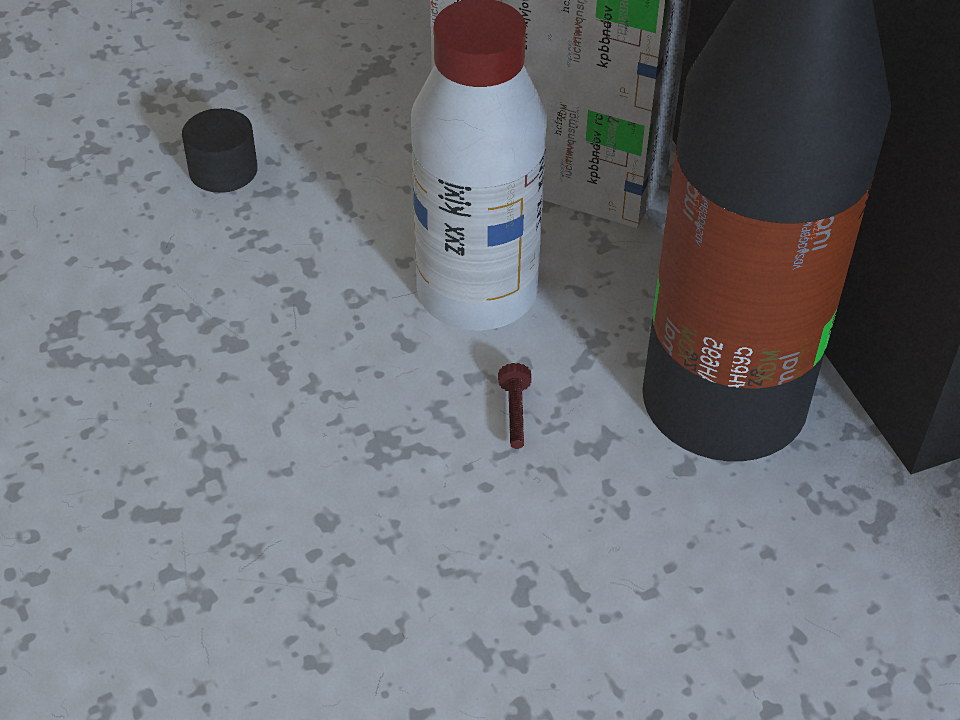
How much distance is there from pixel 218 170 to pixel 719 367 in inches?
9.01

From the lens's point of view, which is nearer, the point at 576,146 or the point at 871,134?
the point at 871,134

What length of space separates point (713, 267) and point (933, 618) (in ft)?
0.447

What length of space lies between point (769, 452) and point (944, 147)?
0.128 m

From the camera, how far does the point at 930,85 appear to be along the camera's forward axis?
1.465 ft

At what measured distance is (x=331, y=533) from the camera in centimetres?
50.3

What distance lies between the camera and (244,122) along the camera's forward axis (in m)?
0.607

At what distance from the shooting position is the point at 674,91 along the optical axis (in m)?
0.582

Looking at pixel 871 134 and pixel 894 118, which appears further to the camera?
pixel 894 118

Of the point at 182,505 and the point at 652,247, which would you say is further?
the point at 652,247

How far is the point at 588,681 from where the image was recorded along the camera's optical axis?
0.467m

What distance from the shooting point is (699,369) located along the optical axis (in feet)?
1.622

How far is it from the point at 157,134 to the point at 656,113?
215 millimetres

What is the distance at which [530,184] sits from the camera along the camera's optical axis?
1.703 feet

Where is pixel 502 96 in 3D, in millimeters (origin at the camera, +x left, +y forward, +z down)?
(-7, 492, -86)

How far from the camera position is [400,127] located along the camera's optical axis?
25.17 inches

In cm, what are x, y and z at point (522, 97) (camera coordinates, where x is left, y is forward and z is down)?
(-1.4, 49.8, -8.7)
